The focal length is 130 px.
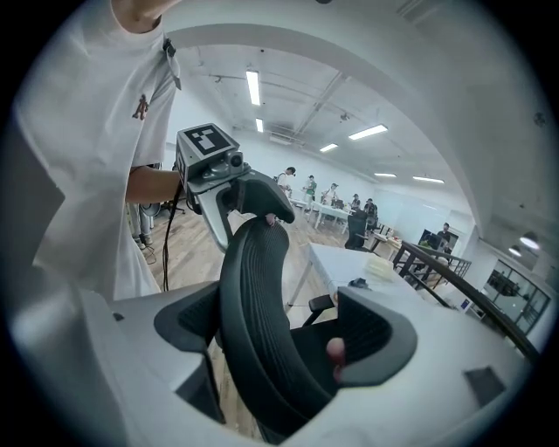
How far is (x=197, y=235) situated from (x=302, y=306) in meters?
1.83

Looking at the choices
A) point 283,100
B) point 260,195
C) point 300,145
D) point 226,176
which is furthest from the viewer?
point 300,145

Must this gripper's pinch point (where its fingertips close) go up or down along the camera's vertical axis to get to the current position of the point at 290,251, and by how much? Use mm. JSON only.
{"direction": "down", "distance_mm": 494}

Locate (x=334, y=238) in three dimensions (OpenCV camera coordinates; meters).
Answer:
(1.512, 0.502, 3.528)

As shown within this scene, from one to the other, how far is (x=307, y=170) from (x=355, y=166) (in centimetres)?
220.0

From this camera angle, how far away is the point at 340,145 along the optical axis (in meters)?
4.92

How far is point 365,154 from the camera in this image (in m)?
4.83

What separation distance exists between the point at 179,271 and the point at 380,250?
186.25 inches

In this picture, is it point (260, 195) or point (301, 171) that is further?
point (301, 171)

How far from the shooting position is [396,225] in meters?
4.46

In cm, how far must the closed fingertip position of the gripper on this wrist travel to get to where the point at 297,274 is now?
180.3

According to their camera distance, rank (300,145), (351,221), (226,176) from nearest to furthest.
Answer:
(226,176) < (351,221) < (300,145)

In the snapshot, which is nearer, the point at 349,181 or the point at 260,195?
the point at 260,195

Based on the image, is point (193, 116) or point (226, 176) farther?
point (193, 116)

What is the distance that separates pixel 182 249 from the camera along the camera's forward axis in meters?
1.52

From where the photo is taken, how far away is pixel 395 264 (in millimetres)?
1107

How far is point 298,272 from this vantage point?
1.80 meters

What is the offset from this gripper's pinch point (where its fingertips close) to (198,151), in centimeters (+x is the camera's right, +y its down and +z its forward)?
(-10.0, -14.4, 4.0)

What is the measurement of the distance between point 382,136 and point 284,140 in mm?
3572

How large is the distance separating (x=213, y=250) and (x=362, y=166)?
21.293 feet

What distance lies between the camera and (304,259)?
2162 millimetres

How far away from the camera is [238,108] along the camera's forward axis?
3487 mm

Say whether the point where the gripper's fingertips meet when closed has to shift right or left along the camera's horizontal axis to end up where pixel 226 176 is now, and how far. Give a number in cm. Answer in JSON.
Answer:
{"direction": "left", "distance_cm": 7.0}

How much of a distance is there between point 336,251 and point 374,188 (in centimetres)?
623.2

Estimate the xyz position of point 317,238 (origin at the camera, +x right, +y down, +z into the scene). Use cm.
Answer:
(94.2, 45.1, 323.4)

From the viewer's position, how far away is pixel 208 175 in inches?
6.48

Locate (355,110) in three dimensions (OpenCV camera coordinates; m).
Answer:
(1.901, -2.801, 2.500)
